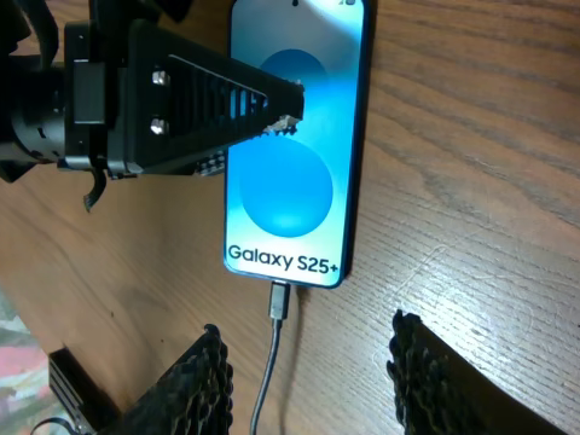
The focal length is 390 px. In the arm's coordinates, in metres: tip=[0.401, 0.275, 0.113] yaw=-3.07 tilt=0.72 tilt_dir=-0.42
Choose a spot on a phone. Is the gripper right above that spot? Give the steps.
Phone: pixel (299, 38)
Spot straight below the gripper: (451, 266)
Gap right in the image: about -0.081 m
Gap up in the image: about 0.117 m
Image right, in the arm's axes = (cos(yaw), sin(yaw)) = (cos(-3.07), sin(-3.07)) = (-0.997, -0.072)
Image up, in the arm's axes = (-sin(yaw), cos(yaw)) = (0.072, -0.997)
Move = gap right * image right + gap up * image up = -0.081 * (-0.997, -0.072) + 0.117 * (0.072, -0.997) = (0.089, -0.111) m
Target = tip + move = (0.401, 0.275) + (0.089, -0.111) = (0.490, 0.164) m
Distance to move = sqrt(0.089^2 + (-0.111)^2) = 0.142 m
Lined up (within 0.02 m)? 0.142 >= 0.02, so no
